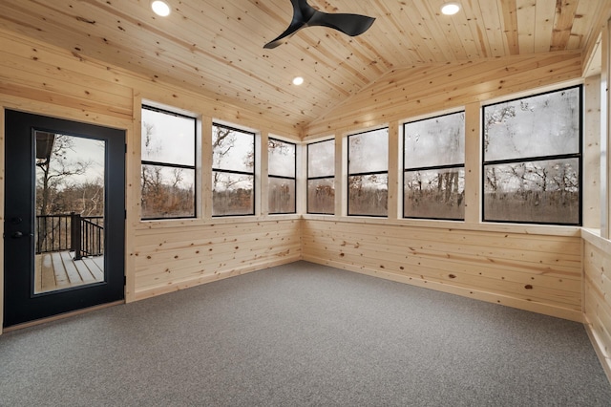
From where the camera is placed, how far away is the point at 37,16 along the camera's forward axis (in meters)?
2.50

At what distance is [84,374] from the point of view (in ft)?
6.22

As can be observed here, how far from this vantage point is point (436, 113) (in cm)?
388

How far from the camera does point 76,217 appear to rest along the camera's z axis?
2.94 m

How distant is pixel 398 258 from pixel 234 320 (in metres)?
2.60

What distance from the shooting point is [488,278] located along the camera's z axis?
3.36 metres

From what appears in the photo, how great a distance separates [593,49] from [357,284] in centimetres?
354

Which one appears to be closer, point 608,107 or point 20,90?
point 608,107

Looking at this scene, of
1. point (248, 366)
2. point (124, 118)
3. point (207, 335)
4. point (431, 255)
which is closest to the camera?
point (248, 366)

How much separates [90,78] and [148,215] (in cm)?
167

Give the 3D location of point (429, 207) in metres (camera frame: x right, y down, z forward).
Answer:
(1.82, 0.06, 3.99)

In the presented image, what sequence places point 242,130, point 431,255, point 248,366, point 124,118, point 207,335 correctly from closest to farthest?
point 248,366 < point 207,335 < point 124,118 < point 431,255 < point 242,130

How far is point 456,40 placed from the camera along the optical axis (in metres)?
3.19

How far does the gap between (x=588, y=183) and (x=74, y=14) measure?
5284mm

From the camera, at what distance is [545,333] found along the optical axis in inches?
99.2

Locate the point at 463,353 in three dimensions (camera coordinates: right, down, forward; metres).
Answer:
(1.27, 1.21, 2.18)

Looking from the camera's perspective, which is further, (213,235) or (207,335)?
(213,235)

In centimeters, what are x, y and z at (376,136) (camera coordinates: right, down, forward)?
(122, -115, 463)

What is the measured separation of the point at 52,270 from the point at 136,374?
71.9 inches

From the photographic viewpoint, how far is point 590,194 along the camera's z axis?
2.75m

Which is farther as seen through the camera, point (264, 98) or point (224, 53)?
point (264, 98)

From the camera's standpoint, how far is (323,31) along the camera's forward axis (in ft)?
10.9

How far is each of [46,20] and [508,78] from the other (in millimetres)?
4932
